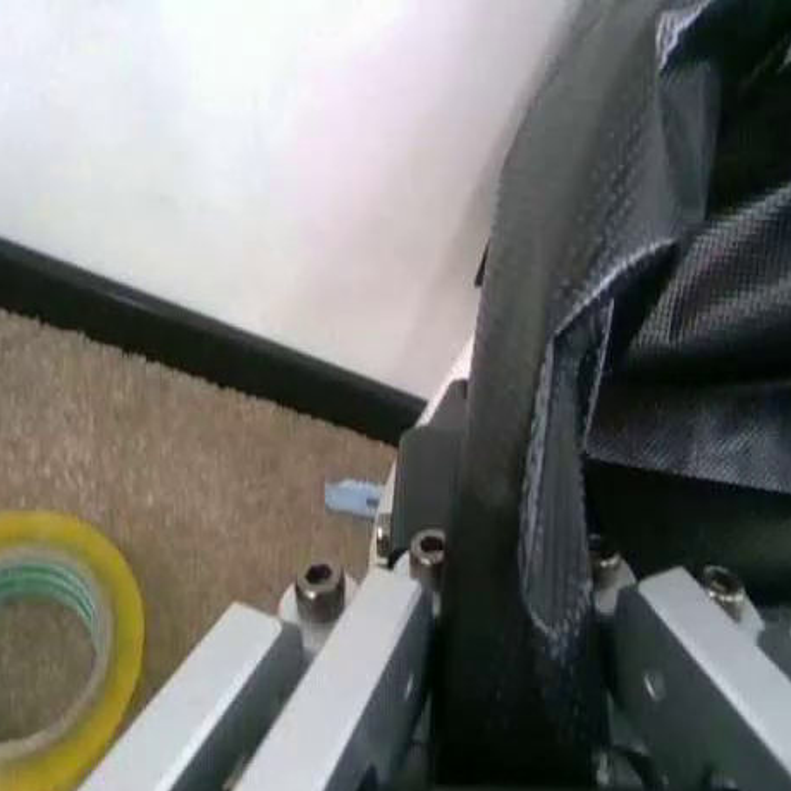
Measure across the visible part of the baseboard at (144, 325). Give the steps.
Physical size: about 4.2 cm
Edges: (135, 351), (155, 298)
Size in pixels = sqrt((155 - 135)^2 + (351 - 298)^2) = 57 px
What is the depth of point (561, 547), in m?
0.086
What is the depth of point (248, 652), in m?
0.076
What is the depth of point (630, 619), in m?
0.088
